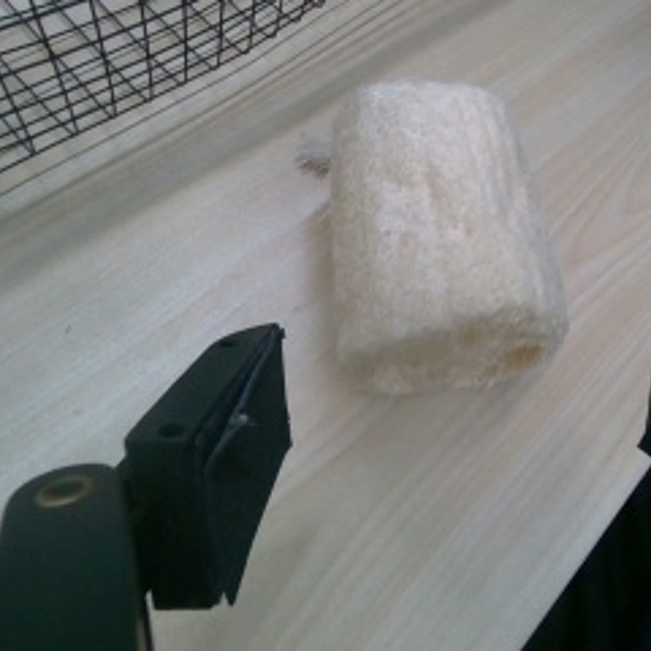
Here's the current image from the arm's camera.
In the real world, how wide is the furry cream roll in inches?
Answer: 2.3
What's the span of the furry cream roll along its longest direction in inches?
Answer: 3.4
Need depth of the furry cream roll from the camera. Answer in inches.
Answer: 5.6
